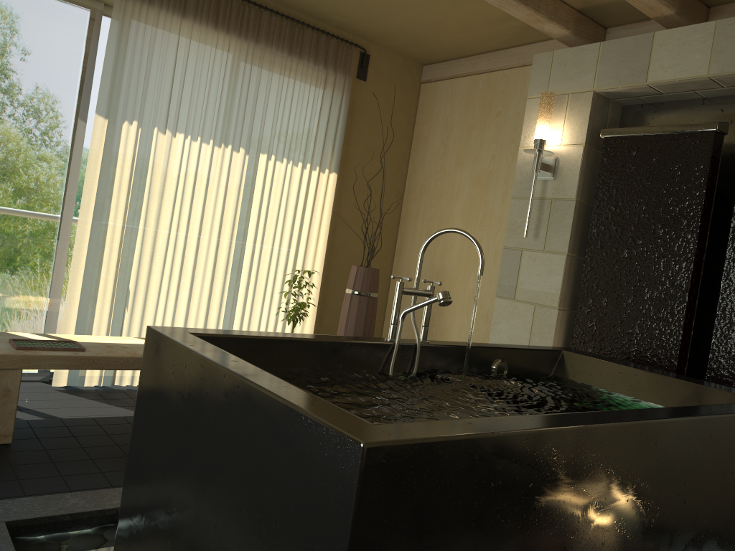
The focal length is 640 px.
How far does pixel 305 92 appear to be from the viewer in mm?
4507

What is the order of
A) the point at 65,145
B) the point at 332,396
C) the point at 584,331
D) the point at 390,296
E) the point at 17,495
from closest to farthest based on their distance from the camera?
the point at 332,396, the point at 17,495, the point at 584,331, the point at 65,145, the point at 390,296

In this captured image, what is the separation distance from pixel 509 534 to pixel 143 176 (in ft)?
10.7

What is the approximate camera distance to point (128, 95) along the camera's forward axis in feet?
12.4

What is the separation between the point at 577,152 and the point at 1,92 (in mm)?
3253

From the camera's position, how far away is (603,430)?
1495 millimetres

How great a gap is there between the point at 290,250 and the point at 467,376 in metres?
2.31

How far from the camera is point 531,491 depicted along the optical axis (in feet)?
4.42

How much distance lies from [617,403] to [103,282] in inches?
115

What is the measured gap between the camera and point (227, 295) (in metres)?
4.32

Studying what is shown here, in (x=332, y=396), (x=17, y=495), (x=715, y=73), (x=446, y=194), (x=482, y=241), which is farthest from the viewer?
(x=446, y=194)

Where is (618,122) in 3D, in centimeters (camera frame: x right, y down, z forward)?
(147, -84, 373)

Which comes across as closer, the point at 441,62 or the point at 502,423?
the point at 502,423

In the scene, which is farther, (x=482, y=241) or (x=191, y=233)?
(x=482, y=241)

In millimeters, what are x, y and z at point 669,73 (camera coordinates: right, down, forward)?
(1524, -972, 3215)

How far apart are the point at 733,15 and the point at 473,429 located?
312 centimetres

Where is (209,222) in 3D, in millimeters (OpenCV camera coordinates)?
(-1038, -288, 4192)

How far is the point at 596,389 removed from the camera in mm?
2708

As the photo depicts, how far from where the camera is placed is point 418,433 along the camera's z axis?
1.16m

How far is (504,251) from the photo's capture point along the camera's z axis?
3.92m

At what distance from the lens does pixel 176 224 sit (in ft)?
13.3

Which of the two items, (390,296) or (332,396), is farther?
(390,296)

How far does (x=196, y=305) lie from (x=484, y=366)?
7.28 feet
